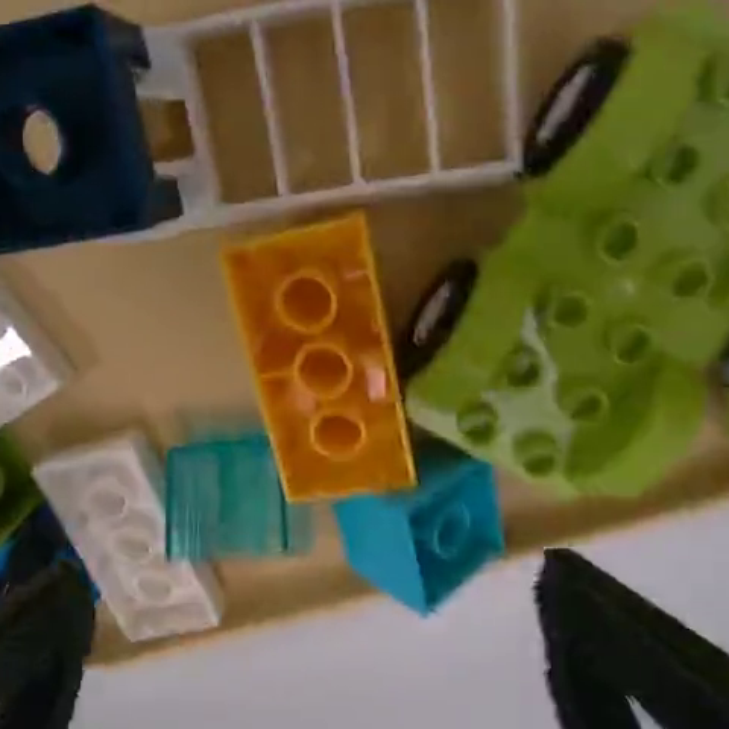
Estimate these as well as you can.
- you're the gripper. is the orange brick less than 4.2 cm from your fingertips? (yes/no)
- no
